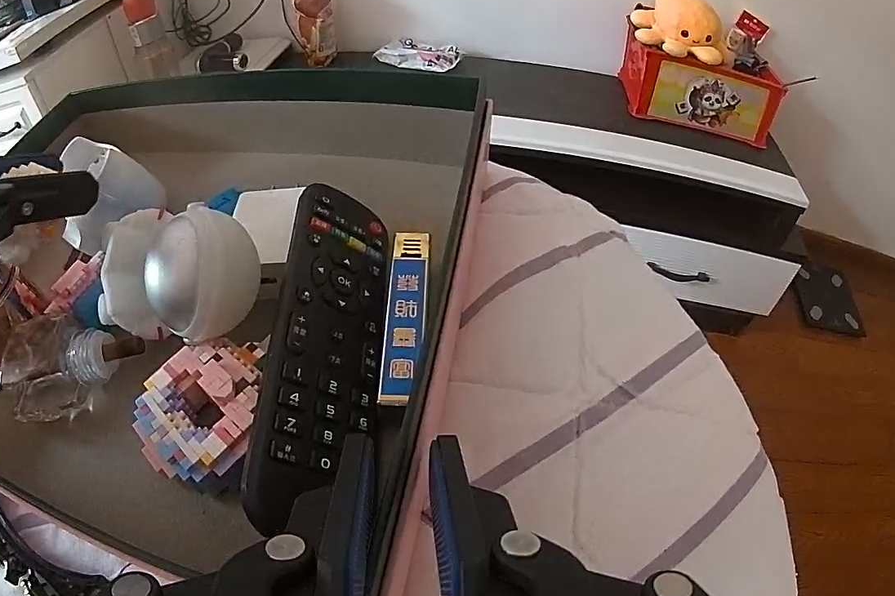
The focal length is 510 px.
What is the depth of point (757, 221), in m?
0.827
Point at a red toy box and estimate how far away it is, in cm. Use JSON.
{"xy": [717, 100], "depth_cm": 78.4}
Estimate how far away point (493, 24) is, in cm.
99.0
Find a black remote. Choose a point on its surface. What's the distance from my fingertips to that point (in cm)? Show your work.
Where the fingertips would meet: pixel (401, 464), depth ≈ 12.9 cm
Black remote: pixel (322, 361), depth ≈ 16.8 cm
Ahead = object depth − fingertip depth = 16.8 − 12.9 = 3.9 cm
Right of the fingertips ≈ -2.6 cm
Down from the fingertips ≈ -2.5 cm
Distance = √(ahead² + right² + down²) = √(3.9² + (-2.6)² + (-2.5)²) = 5.3 cm
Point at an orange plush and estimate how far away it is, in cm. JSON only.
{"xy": [681, 26], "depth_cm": 70.9}
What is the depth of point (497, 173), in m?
0.268
